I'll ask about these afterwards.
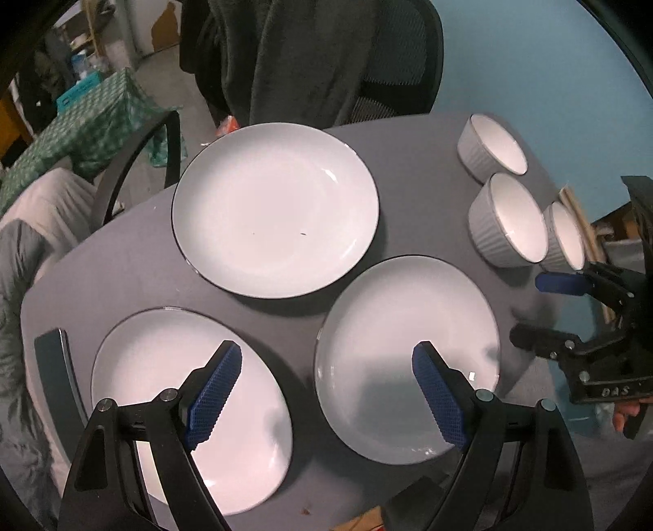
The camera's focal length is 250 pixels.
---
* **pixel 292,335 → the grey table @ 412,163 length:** 8.9 in
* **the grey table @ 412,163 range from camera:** 10.2 in
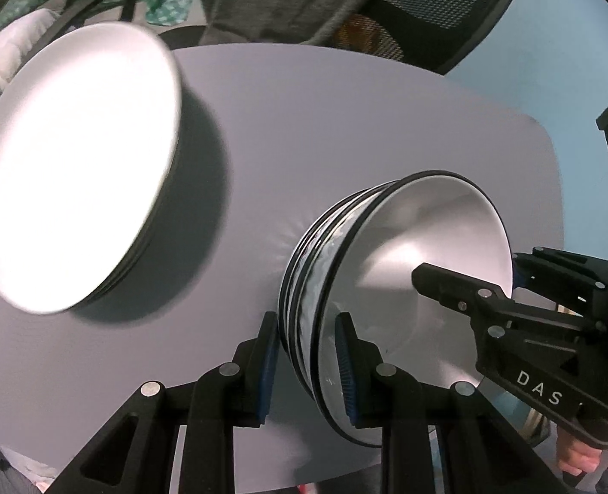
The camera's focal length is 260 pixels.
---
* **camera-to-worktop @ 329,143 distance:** 6.7 in
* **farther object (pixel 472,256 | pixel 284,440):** pixel 284,440
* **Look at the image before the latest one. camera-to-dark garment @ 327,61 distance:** 12.3 in
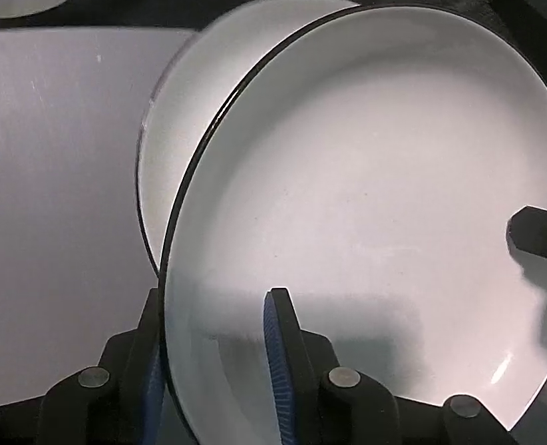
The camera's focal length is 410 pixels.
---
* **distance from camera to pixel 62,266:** 6.2 in
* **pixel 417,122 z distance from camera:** 5.0 in
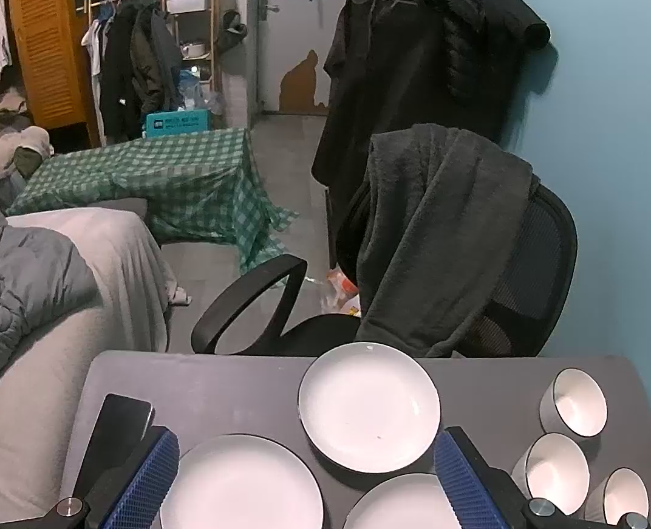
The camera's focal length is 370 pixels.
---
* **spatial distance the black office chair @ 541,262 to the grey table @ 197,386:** 20.8 in
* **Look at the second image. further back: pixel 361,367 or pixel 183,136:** pixel 183,136
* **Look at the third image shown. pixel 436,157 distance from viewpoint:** 5.2 in
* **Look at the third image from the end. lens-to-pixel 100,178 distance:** 4.8 in
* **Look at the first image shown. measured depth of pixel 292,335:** 7.3 in
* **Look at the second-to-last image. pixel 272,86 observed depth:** 4.1 in
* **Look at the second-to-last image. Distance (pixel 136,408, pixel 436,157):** 4.6 in
